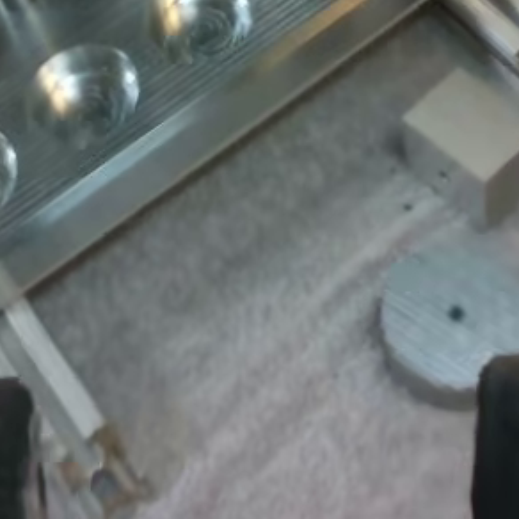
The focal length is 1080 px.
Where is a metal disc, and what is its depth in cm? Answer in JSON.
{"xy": [459, 306], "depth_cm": 36.0}
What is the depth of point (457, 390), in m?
0.349
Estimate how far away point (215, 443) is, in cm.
37.7
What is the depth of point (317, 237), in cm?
40.9
